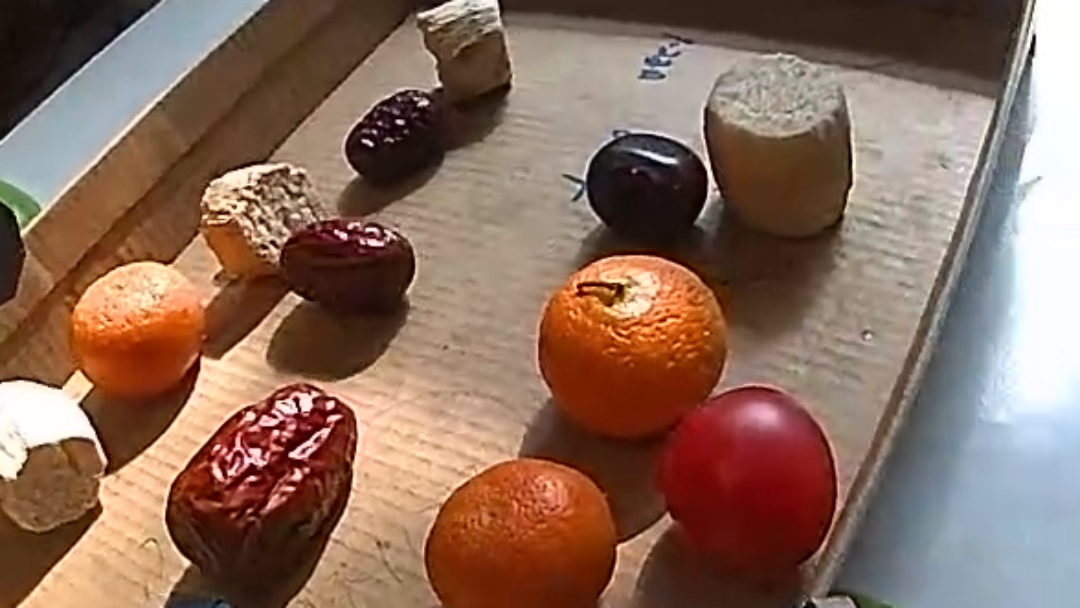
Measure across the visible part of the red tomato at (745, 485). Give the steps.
Real size ≈ 2.9 cm
Opposite edges: (674, 521), (829, 444)
Size in pixels = √((829 − 674)² + (521 − 444)²) = 173 px
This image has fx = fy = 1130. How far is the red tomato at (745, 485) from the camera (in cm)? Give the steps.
Distance from the camera = focal length × real size / size in pixels = 1130 × 2.9 / 173 = 18.9 cm
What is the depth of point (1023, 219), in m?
0.235
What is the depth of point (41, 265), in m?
0.270
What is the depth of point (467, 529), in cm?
18.3
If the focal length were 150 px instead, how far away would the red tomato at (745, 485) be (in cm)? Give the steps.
Distance from the camera = focal length × real size / size in pixels = 150 × 2.9 / 173 = 2.5 cm
